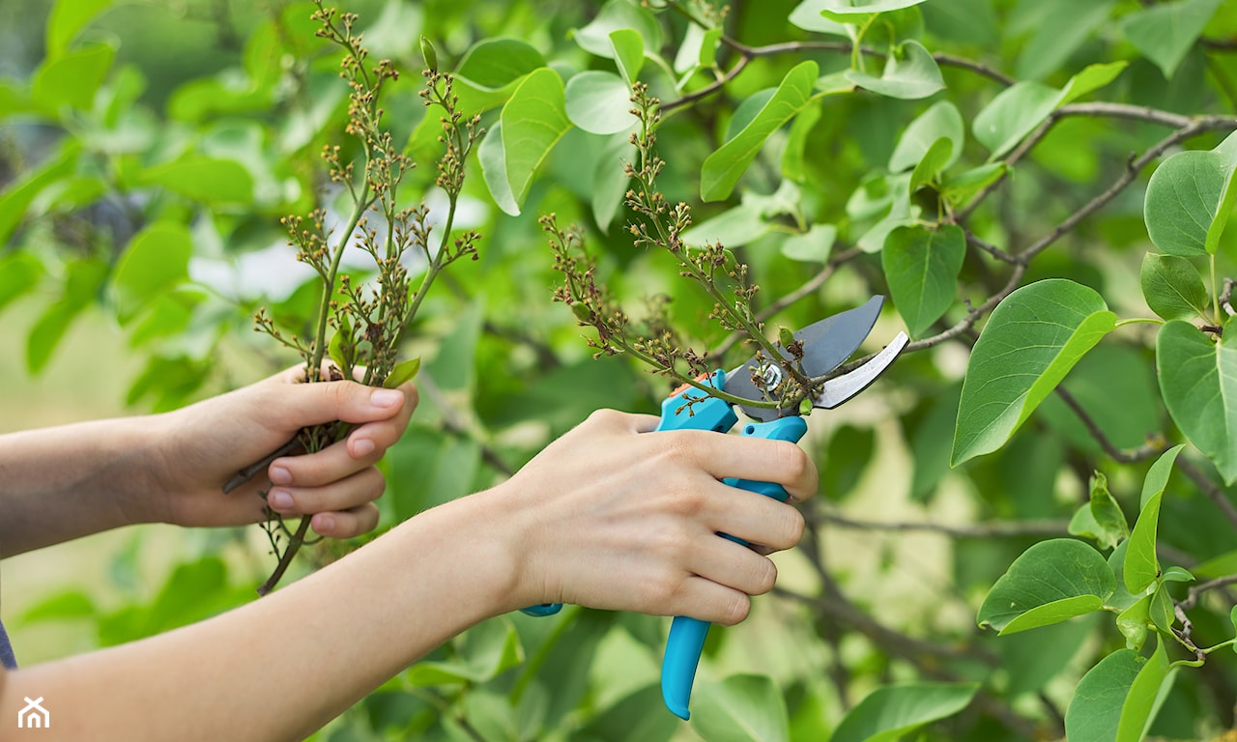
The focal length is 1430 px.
**How far should the jaws open to grab the pruning shears near [769, 423]? Roughly is fine.**
6 cm

**Determine the distance from the blue plastic handle grip near [694, 627] to the pruning shears near [769, 423]. Roughly is fine.**
9 cm

**Which is bigger, the pruning shears near [769, 423] or the blue plastic handle grip near [694, 627]?**
the pruning shears

**If I drew a straight line from the green leaf near [1025, 360] to the curved metal blade near [816, 354], how long would it be? Roughly is fine.**
10 cm

**Looking at this photo, what's the depth of the blue plastic handle grip near [694, 627]? Roughly is fine.**
60 cm

**How big is the curved metal blade near [816, 354] along its longest side? Roughly is fine.**
8 cm

**Let me know the length of the green leaf near [1025, 360]. Roughly is fine.**
8 cm

**The curved metal blade near [816, 354] width? Roughly is fine.**
2 cm

